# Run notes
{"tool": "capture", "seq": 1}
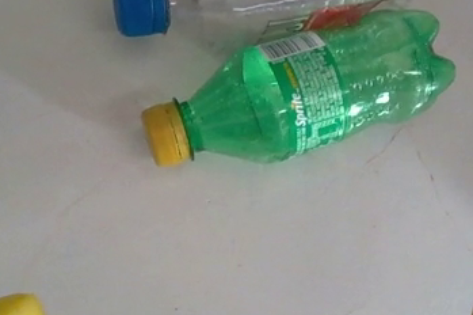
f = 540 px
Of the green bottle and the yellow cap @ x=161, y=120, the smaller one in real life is the yellow cap.
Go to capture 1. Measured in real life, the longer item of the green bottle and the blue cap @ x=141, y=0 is the green bottle.
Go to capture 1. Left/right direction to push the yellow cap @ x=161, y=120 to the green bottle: right.
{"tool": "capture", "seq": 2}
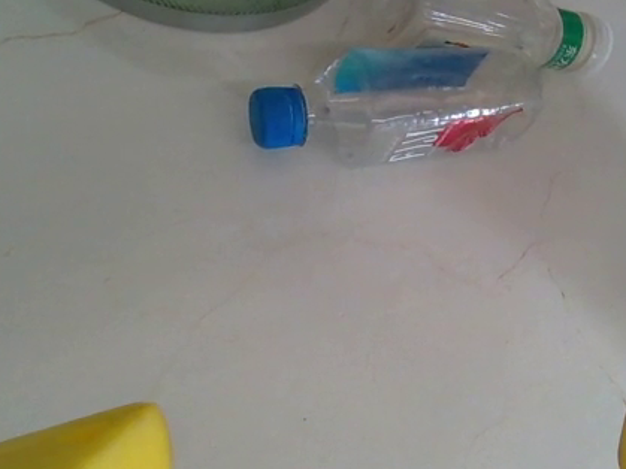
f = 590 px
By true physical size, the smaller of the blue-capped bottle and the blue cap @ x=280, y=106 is the blue cap.
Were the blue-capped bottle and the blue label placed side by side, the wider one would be the blue-capped bottle.
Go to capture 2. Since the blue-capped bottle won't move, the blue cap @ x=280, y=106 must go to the right in the image to meet it.
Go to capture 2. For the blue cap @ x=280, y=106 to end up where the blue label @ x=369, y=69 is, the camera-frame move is 1.7 inches right, 0.8 inches up and 0.5 inches forward.
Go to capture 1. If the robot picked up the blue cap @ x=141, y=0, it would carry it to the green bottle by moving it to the right in the frame.
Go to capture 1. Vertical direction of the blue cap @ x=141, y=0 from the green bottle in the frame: up
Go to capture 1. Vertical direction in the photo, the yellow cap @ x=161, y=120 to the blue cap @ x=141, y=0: up.
